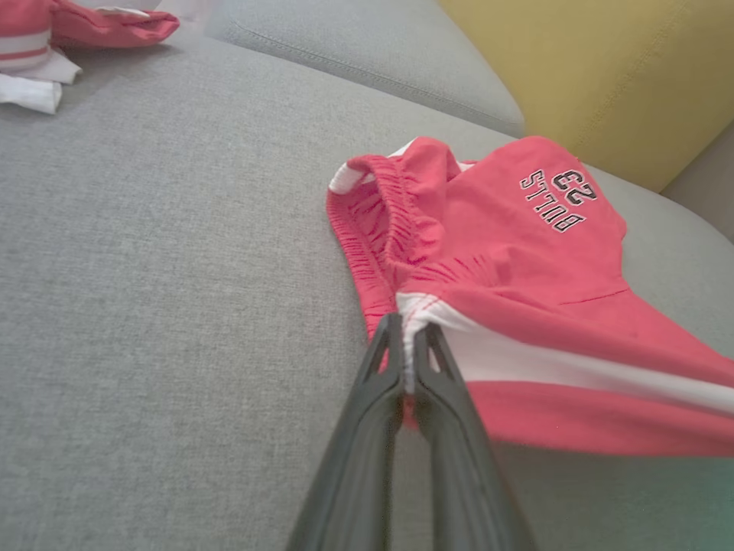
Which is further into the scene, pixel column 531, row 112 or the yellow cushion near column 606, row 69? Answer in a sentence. Between pixel column 531, row 112 and the yellow cushion near column 606, row 69, the greater distance from the camera belongs to pixel column 531, row 112.
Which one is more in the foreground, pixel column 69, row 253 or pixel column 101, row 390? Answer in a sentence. Of pixel column 69, row 253 and pixel column 101, row 390, the shallower in depth is pixel column 101, row 390.
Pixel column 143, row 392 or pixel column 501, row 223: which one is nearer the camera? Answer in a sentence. Between pixel column 143, row 392 and pixel column 501, row 223, the one closer to the camera is pixel column 143, row 392.
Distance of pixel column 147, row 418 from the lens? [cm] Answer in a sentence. Looking through the camera, pixel column 147, row 418 is about 14.7 cm away.
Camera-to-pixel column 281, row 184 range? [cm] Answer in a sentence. Pixel column 281, row 184 is at a depth of 24.3 cm.
